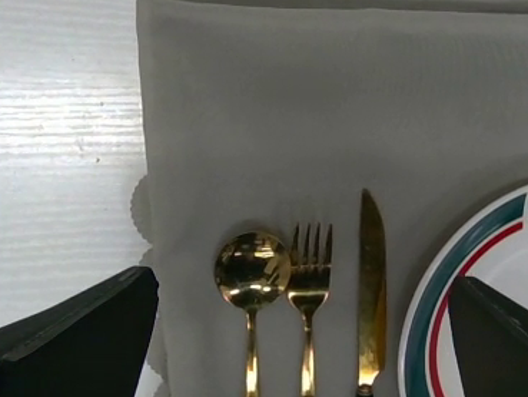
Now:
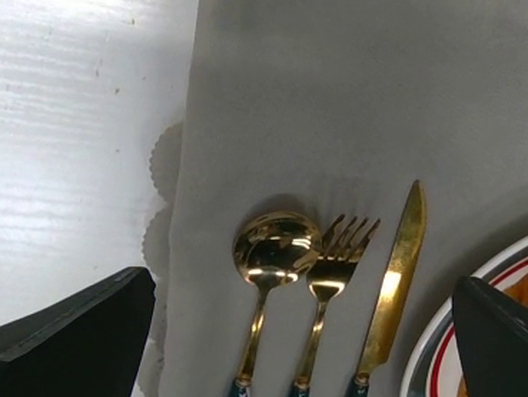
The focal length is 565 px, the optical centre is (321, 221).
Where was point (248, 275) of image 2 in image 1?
[230, 297]
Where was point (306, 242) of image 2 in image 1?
[272, 252]
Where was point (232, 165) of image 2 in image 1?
[195, 199]
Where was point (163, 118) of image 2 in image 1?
[137, 175]
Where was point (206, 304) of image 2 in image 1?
[200, 331]
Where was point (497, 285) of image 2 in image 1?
[467, 273]
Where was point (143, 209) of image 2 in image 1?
[133, 252]
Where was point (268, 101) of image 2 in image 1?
[213, 139]
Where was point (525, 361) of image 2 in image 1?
on the gripper
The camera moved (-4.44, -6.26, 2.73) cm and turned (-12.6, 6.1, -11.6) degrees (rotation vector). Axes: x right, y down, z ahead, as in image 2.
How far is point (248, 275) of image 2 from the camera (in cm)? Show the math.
In image 1: (230, 297)
Lens distortion: small
Corrected for the turn = (230, 297) rotated by (12.6, -6.1, 11.6) degrees = (166, 147)
Disparity in y = 147 - 275 = -128 px
Pixels from centre = 147 - 221 = -74 px
Depth = (focal length × move down - pixels from centre × move ahead) / disparity = (565 × (-6.26) - (-74) × 2.73) / (-128) = (-3536.9 - (-202.02)) / (-128) = -3334.88 / (-128) = 26.1 cm
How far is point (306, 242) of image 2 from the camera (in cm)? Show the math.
In image 1: (272, 252)
Lens distortion: small
Corrected for the turn = (272, 252) rotated by (12.6, -6.1, 11.6) degrees = (217, 110)
Disparity in y = 110 - 242 = -132 px
Pixels from centre = 110 - 221 = -111 px
Depth = (focal length × move down - pixels from centre × move ahead) / disparity = (565 × (-6.26) - (-111) × 2.73) / (-132) = (-3536.9 - (-303.03)) / (-132) = -3233.87 / (-132) = 24.5 cm
